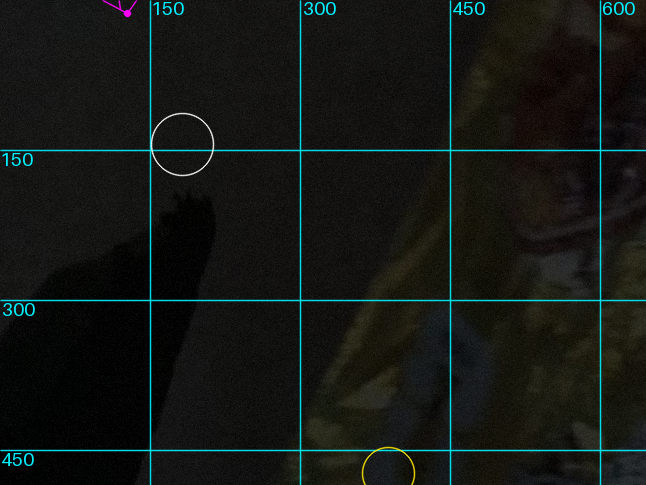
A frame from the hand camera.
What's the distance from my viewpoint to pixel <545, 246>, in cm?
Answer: 12.3
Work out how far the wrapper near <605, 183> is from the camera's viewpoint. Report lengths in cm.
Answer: 12.3
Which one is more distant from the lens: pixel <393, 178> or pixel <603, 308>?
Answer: pixel <393, 178>
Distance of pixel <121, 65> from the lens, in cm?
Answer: 15.5
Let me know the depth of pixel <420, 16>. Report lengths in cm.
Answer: 14.5
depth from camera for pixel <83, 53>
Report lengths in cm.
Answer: 15.7
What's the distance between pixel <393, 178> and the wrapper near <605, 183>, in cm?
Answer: 4.6
